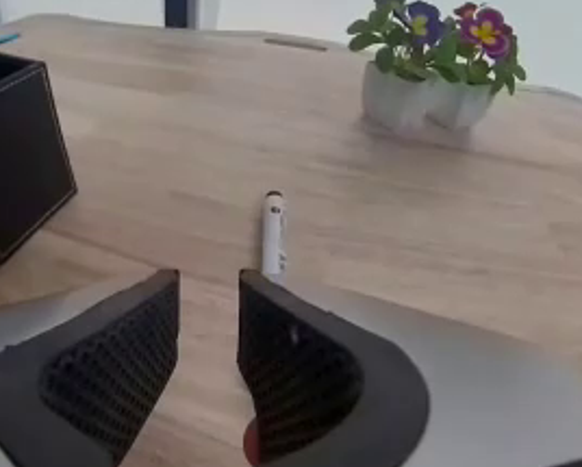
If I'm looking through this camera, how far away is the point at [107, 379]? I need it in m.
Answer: 0.078 metres
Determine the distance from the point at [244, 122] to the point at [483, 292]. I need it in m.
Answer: 0.269 metres
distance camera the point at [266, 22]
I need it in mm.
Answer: 830 millimetres
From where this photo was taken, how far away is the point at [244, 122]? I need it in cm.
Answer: 33.9 centimetres
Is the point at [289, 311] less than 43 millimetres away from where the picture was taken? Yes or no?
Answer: no
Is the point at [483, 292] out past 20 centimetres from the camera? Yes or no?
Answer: yes
